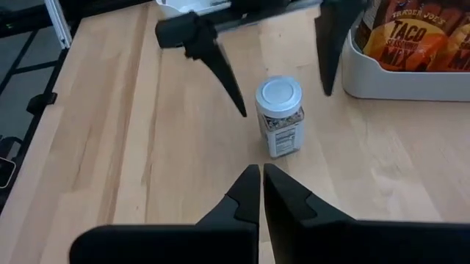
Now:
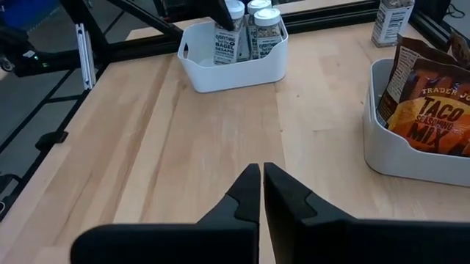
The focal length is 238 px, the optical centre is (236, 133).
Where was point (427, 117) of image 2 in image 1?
[396, 40]
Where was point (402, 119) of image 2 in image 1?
[376, 45]
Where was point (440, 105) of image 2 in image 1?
[408, 27]
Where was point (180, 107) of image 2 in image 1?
[166, 57]
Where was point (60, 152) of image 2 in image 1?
[54, 113]
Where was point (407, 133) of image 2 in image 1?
[380, 57]
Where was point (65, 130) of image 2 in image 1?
[53, 91]
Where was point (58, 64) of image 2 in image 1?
[22, 25]
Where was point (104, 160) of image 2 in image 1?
[101, 115]
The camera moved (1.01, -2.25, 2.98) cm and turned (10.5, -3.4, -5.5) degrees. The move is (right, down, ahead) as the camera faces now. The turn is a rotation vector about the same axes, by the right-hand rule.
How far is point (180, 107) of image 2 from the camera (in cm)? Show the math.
In image 1: (166, 57)
Lens distortion: small
With the camera's turn undone = (166, 57) rotated by (-10.5, 3.4, 5.5) degrees = (189, 98)
Shift in x = 189 − 180 = 9 px, too small to triangulate
Depth by eye ≈ 45.0 cm
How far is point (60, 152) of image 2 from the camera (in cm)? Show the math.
In image 1: (54, 113)
Lens distortion: small
With the camera's turn undone = (54, 113) rotated by (-10.5, 3.4, 5.5) degrees = (77, 141)
Shift in x = 77 − 60 = 17 px
Pixels from centre = 77 − 236 = -159 px
Depth = (focal length × move right − pixels from centre × move ahead) / shift = (238 × 1.01 − (-159) × 2.98) / 17 = (240.38 − (-473.82)) / 17 = 714.2 / 17 = 42.0 cm
